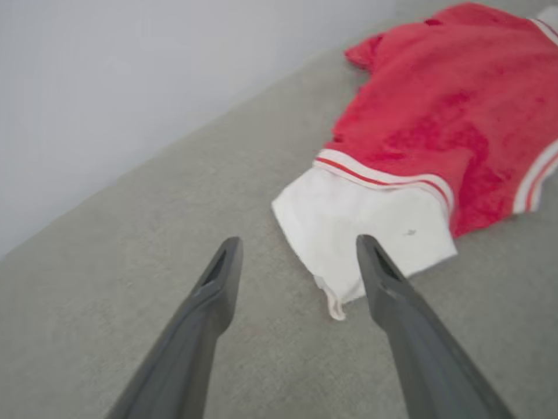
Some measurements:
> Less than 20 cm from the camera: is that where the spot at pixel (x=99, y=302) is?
no
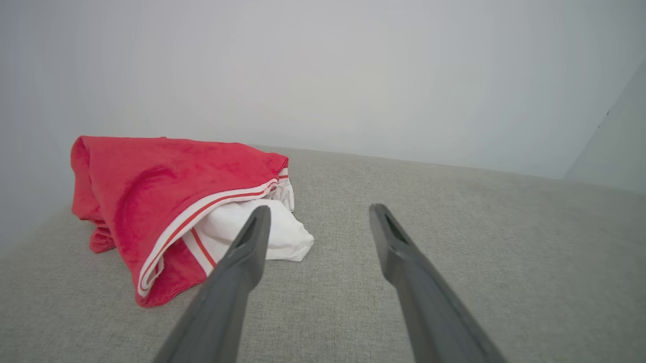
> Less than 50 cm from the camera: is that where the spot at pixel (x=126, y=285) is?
yes
